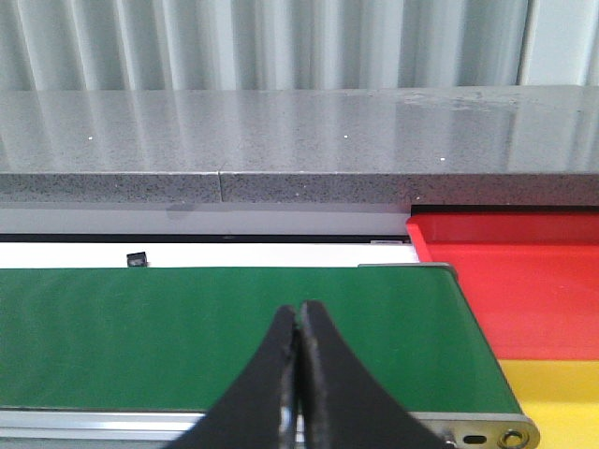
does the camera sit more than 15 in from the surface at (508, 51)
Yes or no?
yes
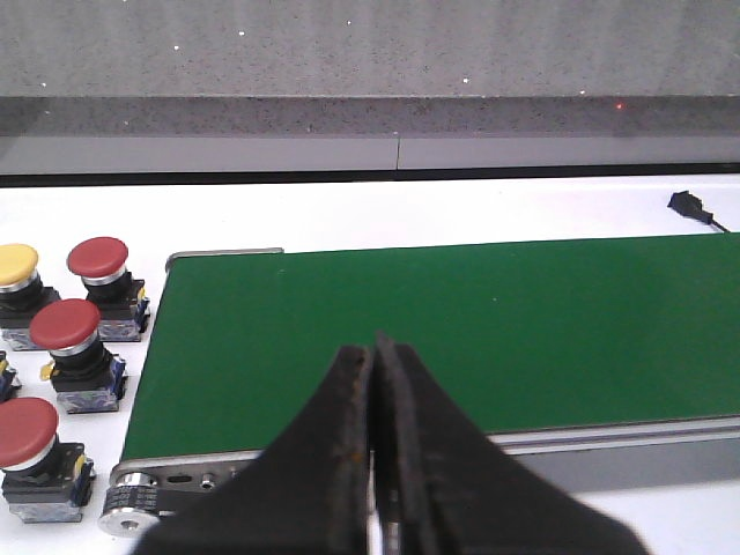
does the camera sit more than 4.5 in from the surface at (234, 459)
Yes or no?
yes
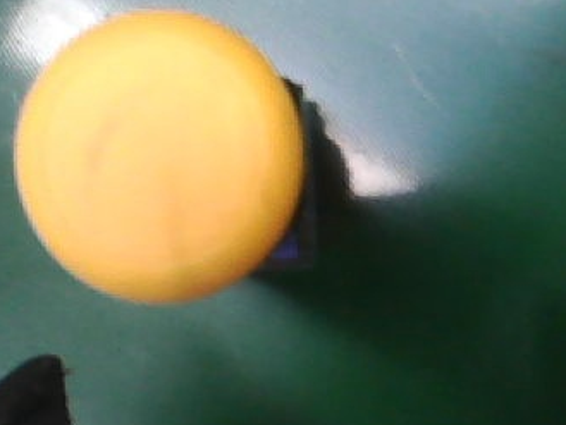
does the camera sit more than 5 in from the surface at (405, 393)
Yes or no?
yes
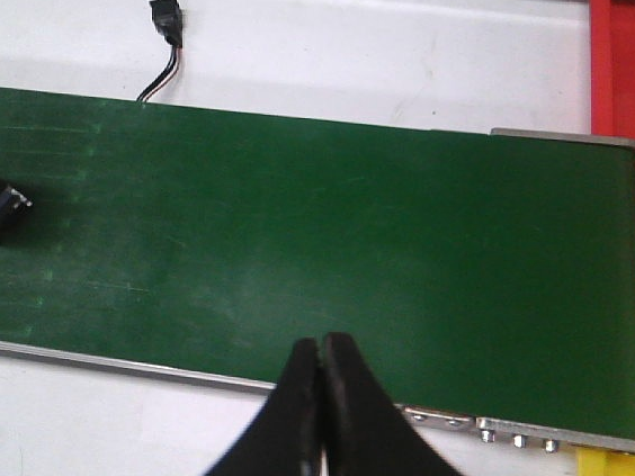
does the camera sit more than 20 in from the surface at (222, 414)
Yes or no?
no
